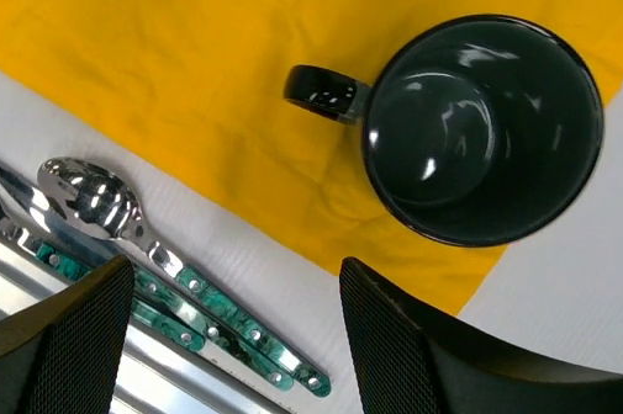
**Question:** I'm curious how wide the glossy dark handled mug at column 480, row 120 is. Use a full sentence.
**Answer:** The true width of the glossy dark handled mug at column 480, row 120 is 8.9 cm.

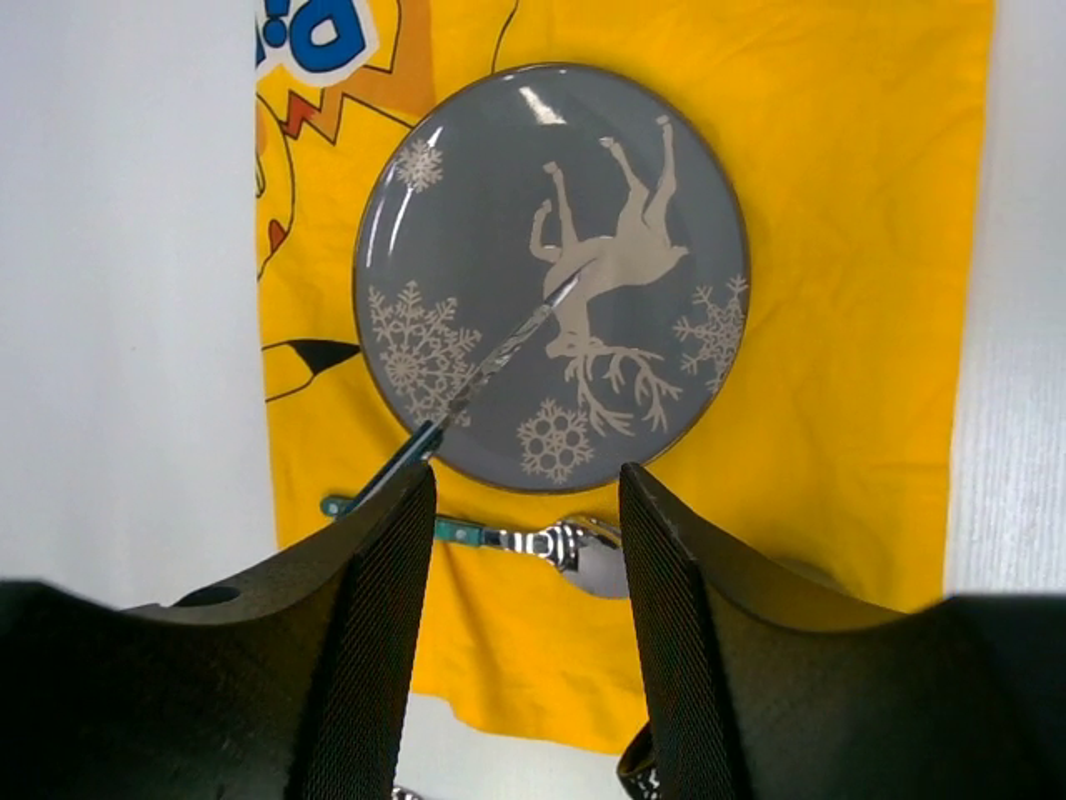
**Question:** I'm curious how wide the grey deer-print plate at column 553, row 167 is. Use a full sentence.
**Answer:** The true width of the grey deer-print plate at column 553, row 167 is 20.9 cm.

